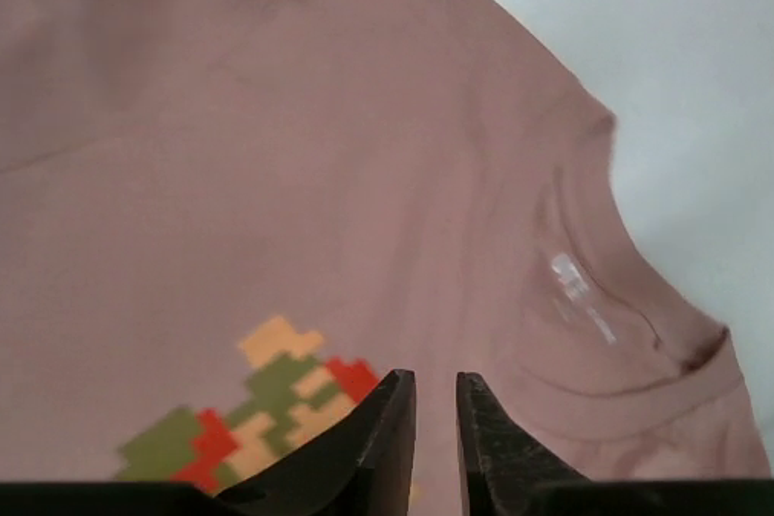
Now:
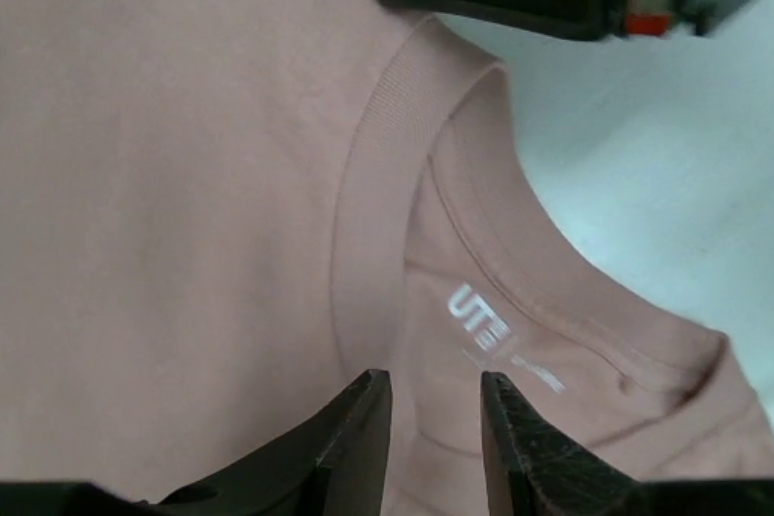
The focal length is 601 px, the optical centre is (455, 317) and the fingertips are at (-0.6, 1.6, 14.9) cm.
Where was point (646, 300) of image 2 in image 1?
[677, 291]
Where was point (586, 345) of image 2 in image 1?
[637, 309]
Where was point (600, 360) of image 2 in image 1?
[645, 323]
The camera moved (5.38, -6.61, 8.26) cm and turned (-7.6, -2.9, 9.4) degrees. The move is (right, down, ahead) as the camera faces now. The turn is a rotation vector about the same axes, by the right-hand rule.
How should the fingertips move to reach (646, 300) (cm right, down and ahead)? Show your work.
Same point in image 1: (677, 291)
Lens distortion: small
Without the rotation = (677, 291) rotated by (7.6, 2.9, -9.4) degrees = (703, 169)
Shift in y = 169 - 300 = -131 px
Pixels from centre = 169 - 317 = -148 px
Depth = (focal length · move down - pixels from centre · move ahead) / shift = (601 · (-6.61) - (-148) · 8.26) / (-131) = (-3972.61 - (-1222.48)) / (-131) = -2750.13 / (-131) = 21.0 cm
Right of the camera = (x - centre x) · depth / focal length = (646 - 455) · 21.0 / 601 = 6.7 cm
Down from the camera = (y - centre y) · depth / focal length = (300 - 317) · 21.0 / 601 = -0.6 cm
Offset = (right, down, depth) - fingertips = (6.7, -0.6, 21.0) - (-0.6, 1.6, 14.9) = (7.3, -2.2, 6.1) cm
If I closed now, would that point be between the fingertips? no
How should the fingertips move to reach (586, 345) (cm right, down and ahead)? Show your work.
Same point in image 1: (637, 309)
Lens distortion: small
Without the rotation = (637, 309) rotated by (7.6, 2.9, -9.4) degrees = (663, 195)
Shift in y = 195 - 345 = -150 px
Pixels from centre = 195 - 317 = -122 px
Depth = (focal length · move down - pixels from centre · move ahead) / shift = (601 · (-6.61) - (-122) · 8.26) / (-150) = (-3972.61 - (-1007.72)) / (-150) = -2964.89 / (-150) = 19.8 cm
Right of the camera = (x - centre x) · depth / focal length = (586 - 455) · 19.8 / 601 = 4.3 cm
Down from the camera = (y - centre y) · depth / focal length = (345 - 317) · 19.8 / 601 = 0.9 cm
Offset = (right, down, depth) - fingertips = (4.3, 0.9, 19.8) - (-0.6, 1.6, 14.9) = (4.9, -0.7, 4.9) cm
If I closed now, would that point be between the fingertips? no
